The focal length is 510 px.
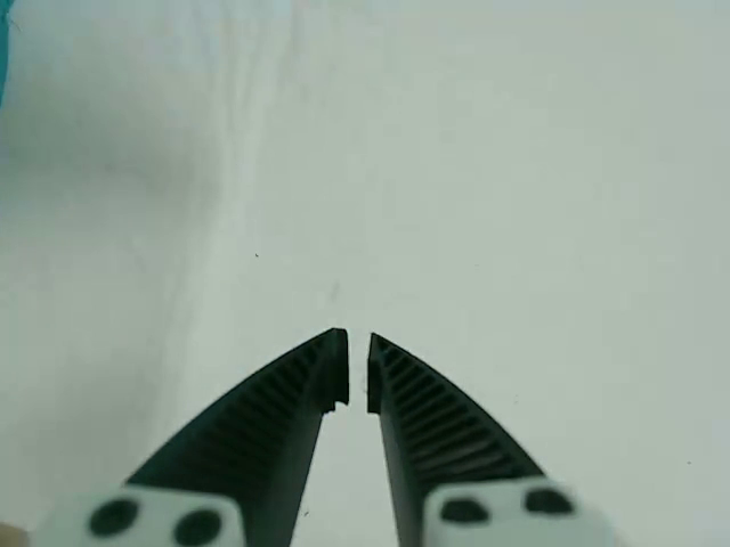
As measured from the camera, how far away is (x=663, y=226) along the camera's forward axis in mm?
260

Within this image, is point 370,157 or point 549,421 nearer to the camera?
point 370,157

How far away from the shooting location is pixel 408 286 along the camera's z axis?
215mm

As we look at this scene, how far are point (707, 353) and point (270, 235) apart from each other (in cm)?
25.1

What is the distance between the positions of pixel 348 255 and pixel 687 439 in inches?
9.08

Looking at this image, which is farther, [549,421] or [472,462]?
[549,421]

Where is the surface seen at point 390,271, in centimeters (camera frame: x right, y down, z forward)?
(0.6, -0.1, 21.0)

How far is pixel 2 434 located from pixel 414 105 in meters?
0.186

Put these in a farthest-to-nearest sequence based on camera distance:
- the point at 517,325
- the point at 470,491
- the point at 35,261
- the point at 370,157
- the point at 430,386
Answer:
1. the point at 517,325
2. the point at 370,157
3. the point at 35,261
4. the point at 430,386
5. the point at 470,491

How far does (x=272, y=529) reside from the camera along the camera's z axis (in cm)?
8.5

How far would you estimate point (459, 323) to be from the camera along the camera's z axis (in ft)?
0.742

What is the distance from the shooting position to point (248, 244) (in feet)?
0.618

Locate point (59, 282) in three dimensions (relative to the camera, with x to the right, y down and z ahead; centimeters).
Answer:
(-10.3, 0.3, 16.9)

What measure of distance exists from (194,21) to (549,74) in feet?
0.472

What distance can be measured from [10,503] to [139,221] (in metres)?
0.106

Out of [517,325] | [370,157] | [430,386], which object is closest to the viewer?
[430,386]

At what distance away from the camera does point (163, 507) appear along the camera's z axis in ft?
0.238

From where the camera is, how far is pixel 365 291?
0.682 ft

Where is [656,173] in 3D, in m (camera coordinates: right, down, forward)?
(0.137, -0.049, 0.253)

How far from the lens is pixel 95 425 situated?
0.590 feet

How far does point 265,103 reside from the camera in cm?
18.3

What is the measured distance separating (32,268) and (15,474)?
71 mm

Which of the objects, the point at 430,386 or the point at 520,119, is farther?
the point at 520,119
